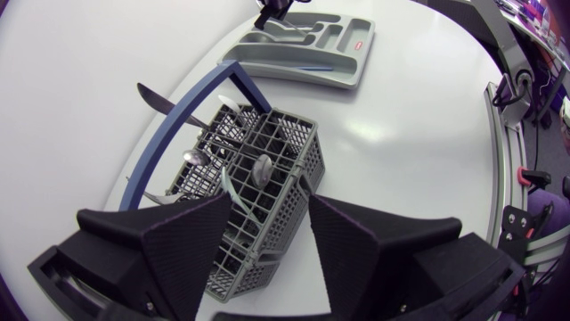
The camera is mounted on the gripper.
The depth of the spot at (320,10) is 0.608 meters.
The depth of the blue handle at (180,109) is 0.147 meters.
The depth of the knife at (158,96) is 0.204 meters.
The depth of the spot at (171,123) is 0.141 meters.
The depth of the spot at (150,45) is 0.495 meters.
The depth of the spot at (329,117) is 0.362 meters.
